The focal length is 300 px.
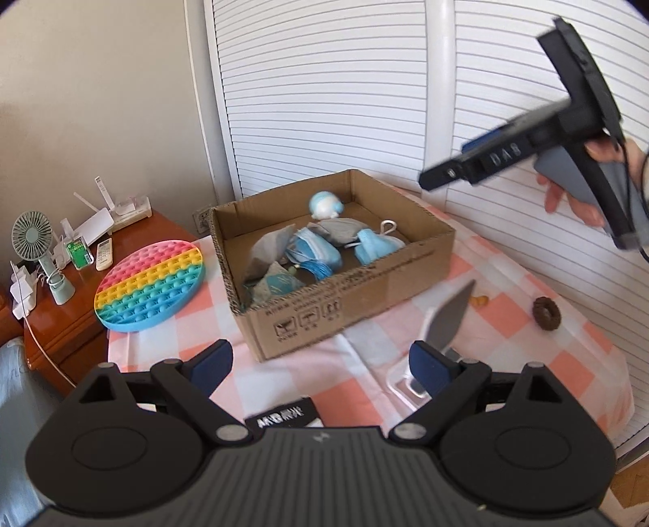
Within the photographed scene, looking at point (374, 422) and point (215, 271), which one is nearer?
point (374, 422)

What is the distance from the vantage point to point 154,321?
346mm

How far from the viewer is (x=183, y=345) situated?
0.32 metres

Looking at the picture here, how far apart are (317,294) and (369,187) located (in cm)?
26.3

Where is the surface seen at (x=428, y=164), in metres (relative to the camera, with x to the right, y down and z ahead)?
(0.197, -0.196, 0.501)

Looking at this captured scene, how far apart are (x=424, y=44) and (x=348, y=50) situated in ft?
0.56

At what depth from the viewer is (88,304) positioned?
46.9 cm

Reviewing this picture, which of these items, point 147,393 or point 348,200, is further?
point 348,200

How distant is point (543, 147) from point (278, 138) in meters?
0.76

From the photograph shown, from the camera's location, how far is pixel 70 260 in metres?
0.58

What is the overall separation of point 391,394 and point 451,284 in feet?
0.57

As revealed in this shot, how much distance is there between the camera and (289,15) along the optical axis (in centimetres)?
52.2

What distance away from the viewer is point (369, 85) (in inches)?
20.66

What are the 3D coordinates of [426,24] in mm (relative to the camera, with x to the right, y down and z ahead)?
(174, -410, 351)

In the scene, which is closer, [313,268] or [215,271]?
[313,268]

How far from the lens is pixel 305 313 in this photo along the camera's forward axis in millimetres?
280

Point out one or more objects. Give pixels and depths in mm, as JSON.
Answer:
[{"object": "grey pouch", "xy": [270, 251], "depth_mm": 355}]

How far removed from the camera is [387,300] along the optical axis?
0.33 meters
